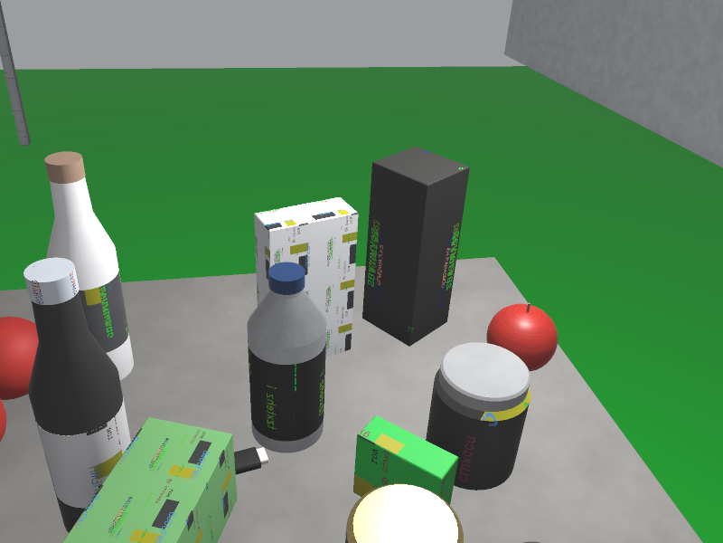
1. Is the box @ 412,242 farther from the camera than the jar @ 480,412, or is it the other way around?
the box
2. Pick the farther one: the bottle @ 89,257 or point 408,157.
point 408,157
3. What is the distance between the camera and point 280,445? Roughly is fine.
61 centimetres
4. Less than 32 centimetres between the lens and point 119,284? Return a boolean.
false
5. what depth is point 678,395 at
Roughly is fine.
207 centimetres
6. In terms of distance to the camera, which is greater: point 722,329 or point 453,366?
point 722,329
